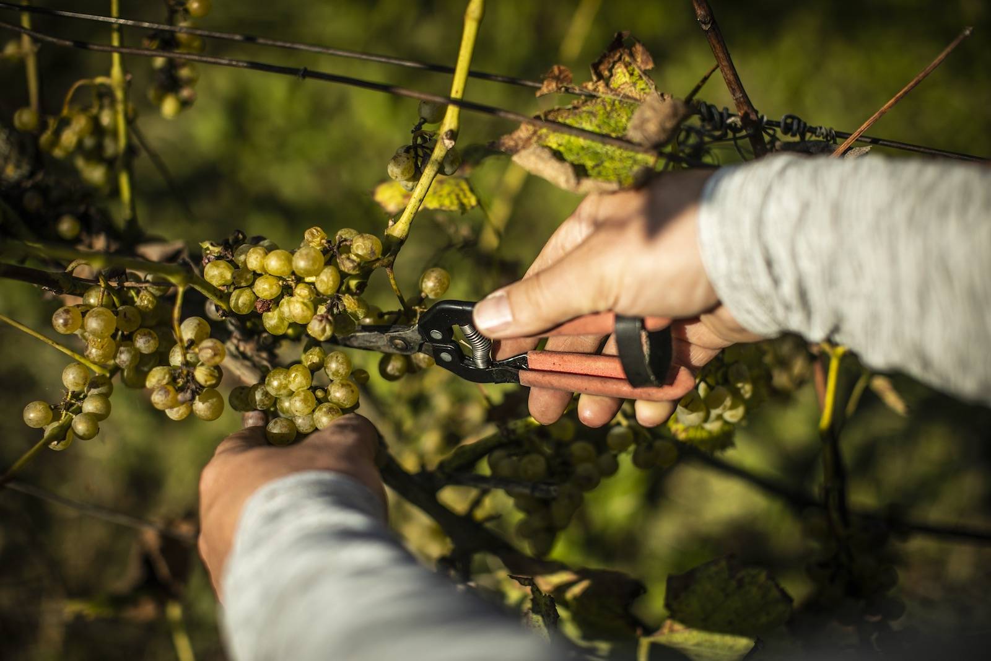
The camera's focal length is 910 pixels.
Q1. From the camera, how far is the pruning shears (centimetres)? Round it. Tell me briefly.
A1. Estimated at 46 cm.

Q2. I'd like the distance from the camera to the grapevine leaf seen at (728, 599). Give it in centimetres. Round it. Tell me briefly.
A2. Around 52 cm.

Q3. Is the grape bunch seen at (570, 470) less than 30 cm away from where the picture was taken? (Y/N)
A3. N

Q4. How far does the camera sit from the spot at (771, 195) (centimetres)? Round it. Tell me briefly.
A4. About 38 cm from the camera.

